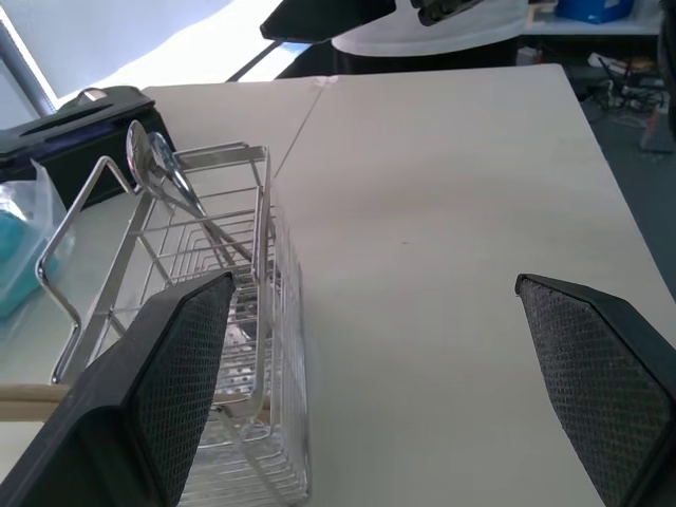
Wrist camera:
Q1. What's the range from the camera to point (x=599, y=153)? No need to be exact.
A1. 19 inches.

Q2. Relative to the camera, is point (x=207, y=164) nearer than the black box seen at (x=74, y=117)? True or false?
A2. True.

Q3. Give me the range from the camera to point (x=220, y=485). No need to be exact.
A3. 8 inches.

